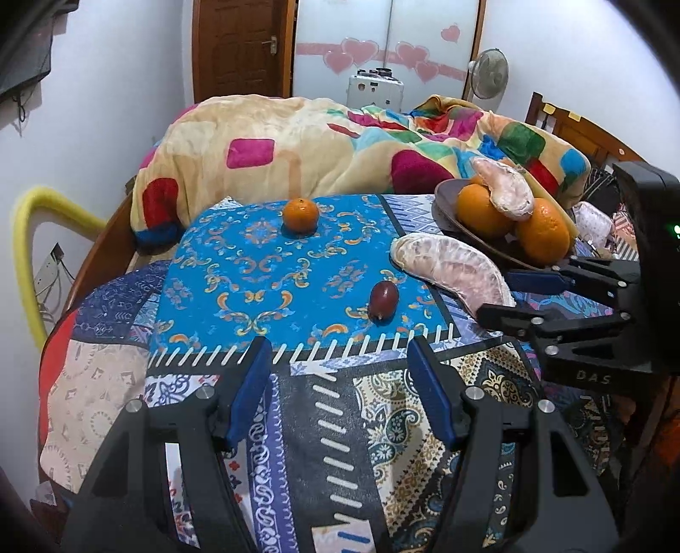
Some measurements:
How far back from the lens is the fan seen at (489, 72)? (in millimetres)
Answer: 1141 mm
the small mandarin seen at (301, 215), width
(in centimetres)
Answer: 3.4 cm
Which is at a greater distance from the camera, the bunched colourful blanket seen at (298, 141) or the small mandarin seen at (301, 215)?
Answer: the bunched colourful blanket
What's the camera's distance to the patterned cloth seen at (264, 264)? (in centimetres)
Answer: 20.1 cm
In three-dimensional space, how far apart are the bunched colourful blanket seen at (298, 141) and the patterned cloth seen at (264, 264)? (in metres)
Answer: 0.366 m
